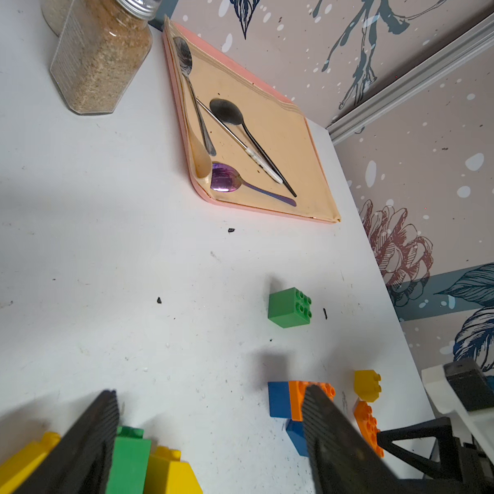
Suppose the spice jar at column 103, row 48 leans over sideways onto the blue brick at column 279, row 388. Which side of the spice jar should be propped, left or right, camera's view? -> Right.
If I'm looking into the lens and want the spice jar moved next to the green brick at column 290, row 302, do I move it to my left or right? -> Left.
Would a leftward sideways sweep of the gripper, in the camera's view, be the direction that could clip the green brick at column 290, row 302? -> No.
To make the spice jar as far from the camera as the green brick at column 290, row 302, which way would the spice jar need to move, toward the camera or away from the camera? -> Away from the camera.
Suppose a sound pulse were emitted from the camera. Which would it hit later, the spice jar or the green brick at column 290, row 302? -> The green brick.
